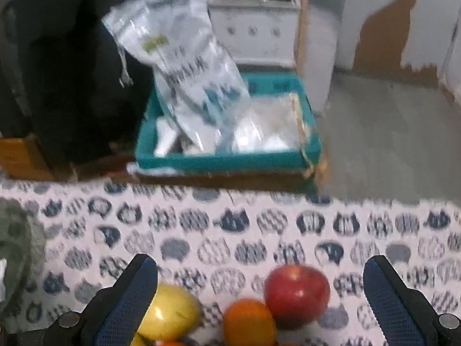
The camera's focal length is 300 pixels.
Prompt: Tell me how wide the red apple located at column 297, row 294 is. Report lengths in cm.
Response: 7 centimeters

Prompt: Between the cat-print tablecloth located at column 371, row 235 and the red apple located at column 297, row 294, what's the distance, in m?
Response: 0.17 meters

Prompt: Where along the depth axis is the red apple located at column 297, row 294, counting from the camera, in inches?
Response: 11 inches

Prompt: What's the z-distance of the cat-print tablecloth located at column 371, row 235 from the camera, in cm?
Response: 40 centimeters

